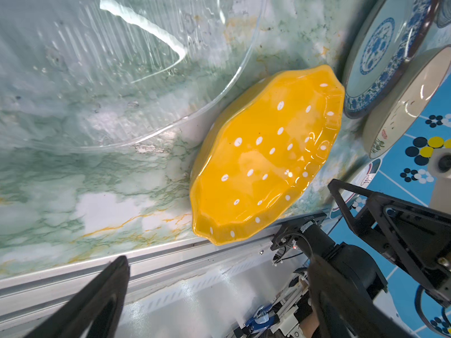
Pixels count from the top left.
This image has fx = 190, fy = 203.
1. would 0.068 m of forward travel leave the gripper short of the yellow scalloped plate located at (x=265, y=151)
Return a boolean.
True
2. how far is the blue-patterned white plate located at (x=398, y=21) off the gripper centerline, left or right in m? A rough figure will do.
Right: 0.21 m.
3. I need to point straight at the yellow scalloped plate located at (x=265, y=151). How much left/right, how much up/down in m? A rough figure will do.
Right: 0.05 m, then up: 0.00 m.
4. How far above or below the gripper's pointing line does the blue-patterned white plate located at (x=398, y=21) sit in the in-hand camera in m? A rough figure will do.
Up: 0.12 m.
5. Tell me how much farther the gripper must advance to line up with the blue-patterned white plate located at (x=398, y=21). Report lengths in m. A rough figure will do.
0.20 m.
